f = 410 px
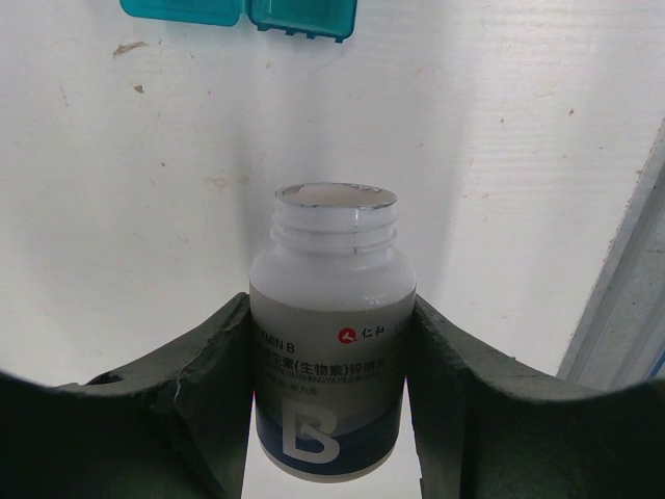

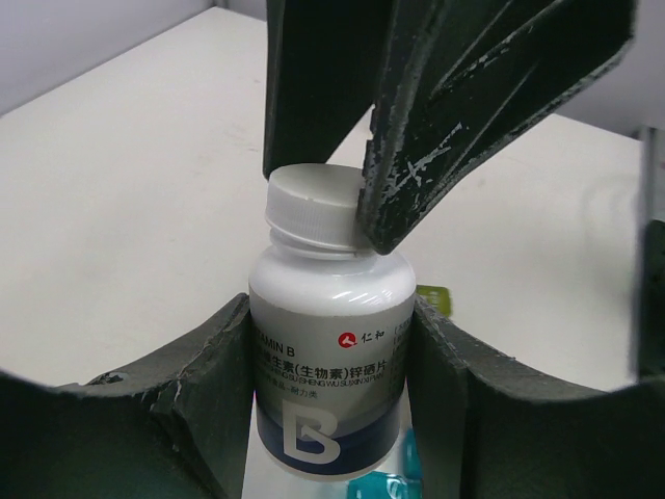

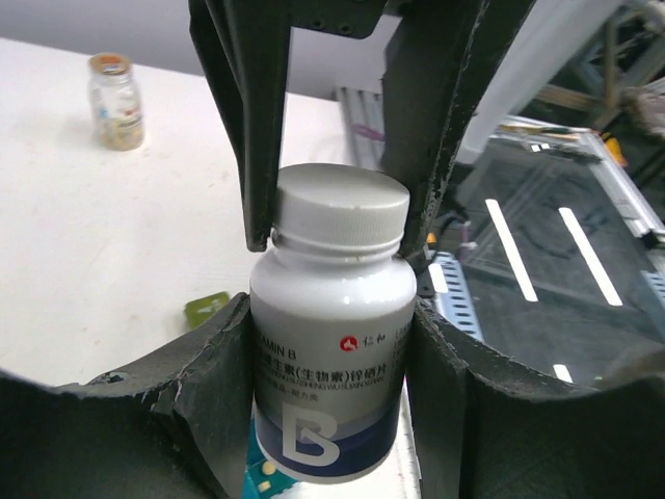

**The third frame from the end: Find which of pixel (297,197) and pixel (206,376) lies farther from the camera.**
pixel (297,197)

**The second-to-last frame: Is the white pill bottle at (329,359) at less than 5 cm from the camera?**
nope

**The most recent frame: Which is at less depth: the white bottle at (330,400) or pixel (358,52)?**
the white bottle at (330,400)

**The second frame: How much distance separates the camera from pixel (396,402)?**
~12.5 cm

